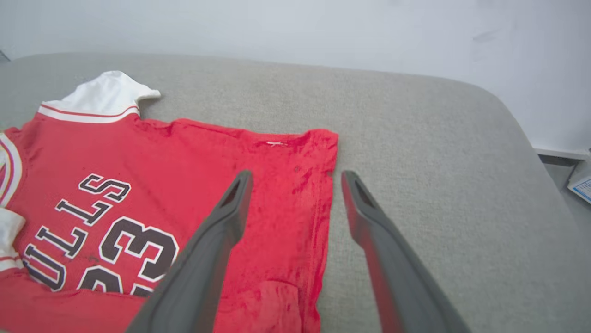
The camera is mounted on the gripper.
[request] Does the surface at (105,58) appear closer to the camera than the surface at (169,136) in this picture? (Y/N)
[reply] N
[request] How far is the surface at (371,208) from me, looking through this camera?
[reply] Depth: 8 cm.
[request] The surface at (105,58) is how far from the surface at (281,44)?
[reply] 38 cm or so.
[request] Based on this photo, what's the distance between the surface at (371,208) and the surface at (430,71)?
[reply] It's about 60 cm.
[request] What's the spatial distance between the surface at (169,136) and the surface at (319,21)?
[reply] Best guess: 41 cm.
